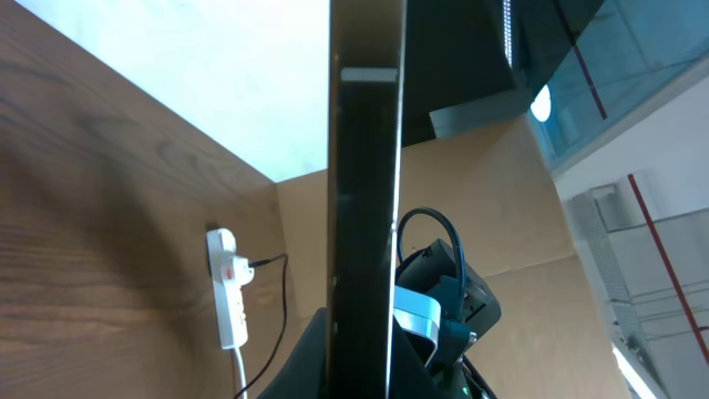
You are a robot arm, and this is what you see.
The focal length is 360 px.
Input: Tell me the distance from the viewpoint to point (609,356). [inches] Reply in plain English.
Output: Measured from the camera, point (609,356) is 34.0 inches away.
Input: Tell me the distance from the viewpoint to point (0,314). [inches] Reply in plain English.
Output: Measured from the camera, point (0,314) is 11.6 inches away.
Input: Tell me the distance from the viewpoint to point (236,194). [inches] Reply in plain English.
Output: Measured from the camera, point (236,194) is 31.9 inches away.
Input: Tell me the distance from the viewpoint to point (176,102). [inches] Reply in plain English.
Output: Measured from the camera, point (176,102) is 24.2 inches away.
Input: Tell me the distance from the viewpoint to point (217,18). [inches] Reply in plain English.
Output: Measured from the camera, point (217,18) is 18.2 inches away.
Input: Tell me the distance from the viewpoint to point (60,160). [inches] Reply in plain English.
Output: Measured from the camera, point (60,160) is 15.0 inches away.
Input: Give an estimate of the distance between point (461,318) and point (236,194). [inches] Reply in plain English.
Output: The distance separating point (461,318) and point (236,194) is roughly 27.9 inches.
